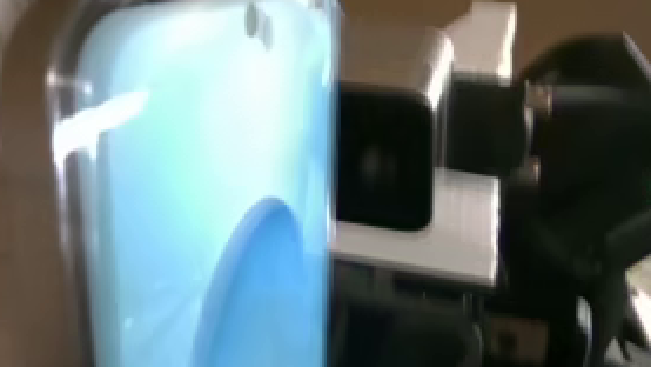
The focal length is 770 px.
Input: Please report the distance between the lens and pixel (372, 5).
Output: 88.1 cm
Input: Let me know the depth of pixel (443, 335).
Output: 16.6 cm
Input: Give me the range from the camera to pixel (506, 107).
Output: 16.0 cm
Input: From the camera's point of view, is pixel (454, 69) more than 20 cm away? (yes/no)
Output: no
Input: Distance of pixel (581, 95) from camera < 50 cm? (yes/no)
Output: yes
